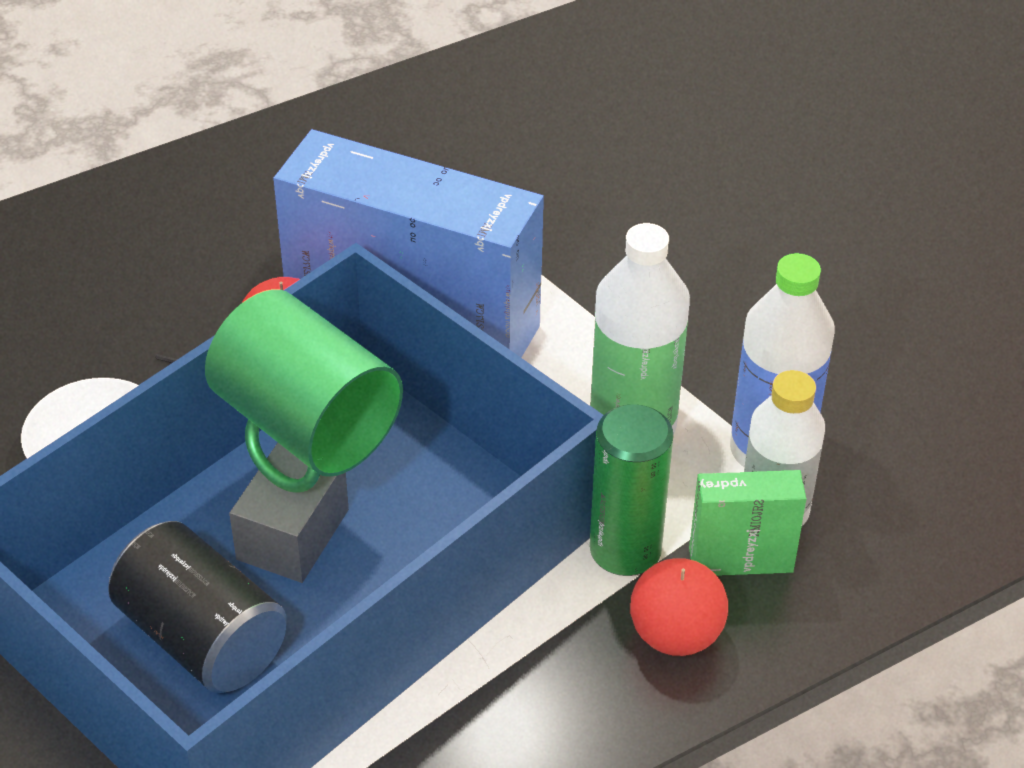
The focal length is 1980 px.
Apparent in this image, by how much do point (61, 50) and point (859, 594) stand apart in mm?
2166

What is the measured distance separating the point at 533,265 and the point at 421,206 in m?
0.10

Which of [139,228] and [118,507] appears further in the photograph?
[139,228]

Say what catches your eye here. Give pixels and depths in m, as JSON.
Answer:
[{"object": "mug", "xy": [297, 384], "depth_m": 1.342}, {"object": "bottle", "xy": [640, 329], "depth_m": 1.425}]

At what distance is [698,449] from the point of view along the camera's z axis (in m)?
1.52

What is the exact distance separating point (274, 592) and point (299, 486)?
0.08m

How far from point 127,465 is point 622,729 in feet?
1.32

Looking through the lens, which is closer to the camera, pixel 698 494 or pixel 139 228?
pixel 698 494

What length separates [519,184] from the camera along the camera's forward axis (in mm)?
1738

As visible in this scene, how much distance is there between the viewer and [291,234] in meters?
1.56

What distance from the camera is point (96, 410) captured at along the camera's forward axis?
1.54 meters

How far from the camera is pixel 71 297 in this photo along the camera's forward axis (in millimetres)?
1635

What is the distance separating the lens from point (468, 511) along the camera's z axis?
147.6 cm

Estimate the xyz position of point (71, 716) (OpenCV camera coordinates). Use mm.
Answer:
(-298, 225, 1340)

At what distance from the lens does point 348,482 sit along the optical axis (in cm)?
149.5

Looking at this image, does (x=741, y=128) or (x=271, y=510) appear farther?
(x=741, y=128)

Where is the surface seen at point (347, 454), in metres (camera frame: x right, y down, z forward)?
(-0.117, 0.050, 1.403)

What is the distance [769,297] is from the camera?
141.3 centimetres
